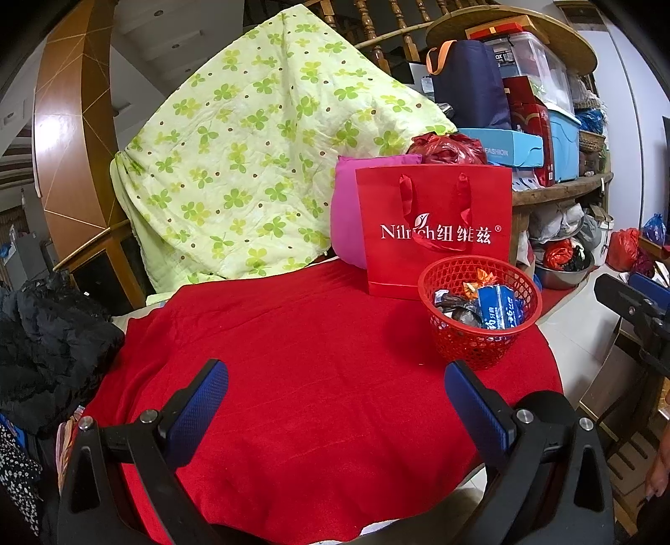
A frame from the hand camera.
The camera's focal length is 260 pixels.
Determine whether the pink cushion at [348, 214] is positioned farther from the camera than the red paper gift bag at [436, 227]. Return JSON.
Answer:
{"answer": true}
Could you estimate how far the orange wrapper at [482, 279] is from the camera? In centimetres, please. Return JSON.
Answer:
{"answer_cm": 47.1}
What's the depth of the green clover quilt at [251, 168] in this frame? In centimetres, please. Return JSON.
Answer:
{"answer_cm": 104.6}
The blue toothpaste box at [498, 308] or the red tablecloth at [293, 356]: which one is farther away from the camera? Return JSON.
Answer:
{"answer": "red tablecloth"}
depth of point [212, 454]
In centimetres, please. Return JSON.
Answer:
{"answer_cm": 36.1}
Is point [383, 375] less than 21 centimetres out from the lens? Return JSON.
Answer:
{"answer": false}
